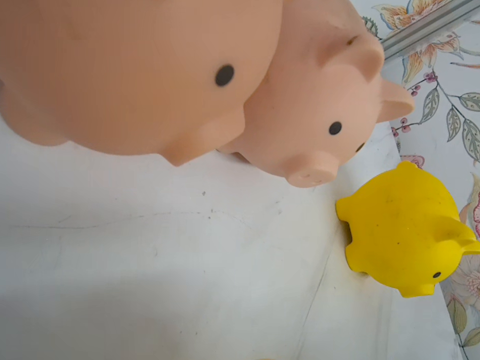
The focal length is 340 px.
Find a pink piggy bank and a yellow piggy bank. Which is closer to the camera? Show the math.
Pink piggy bank: pixel (119, 12), depth ≈ 8.2 cm
Yellow piggy bank: pixel (412, 239), depth ≈ 29.6 cm
Comparison: 8.2 < 29.6
Closer to the camera: pink piggy bank
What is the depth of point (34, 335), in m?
0.11
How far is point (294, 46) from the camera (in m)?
0.17
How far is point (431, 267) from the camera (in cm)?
29.8
